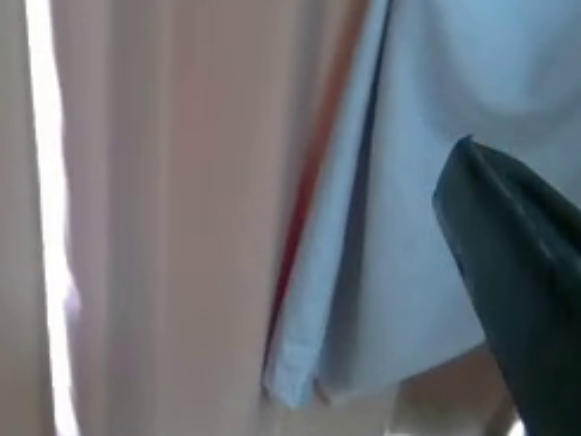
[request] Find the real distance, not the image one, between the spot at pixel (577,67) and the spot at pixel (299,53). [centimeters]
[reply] 20.4 centimeters.
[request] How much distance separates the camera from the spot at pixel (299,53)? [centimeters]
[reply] 67.2 centimeters.
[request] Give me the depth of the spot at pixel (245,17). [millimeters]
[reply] 650 millimeters.
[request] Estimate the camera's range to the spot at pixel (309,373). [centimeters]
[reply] 87.3 centimeters.
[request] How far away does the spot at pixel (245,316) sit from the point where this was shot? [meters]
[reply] 0.846 meters.
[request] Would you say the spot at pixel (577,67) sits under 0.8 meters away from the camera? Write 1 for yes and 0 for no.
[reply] 1
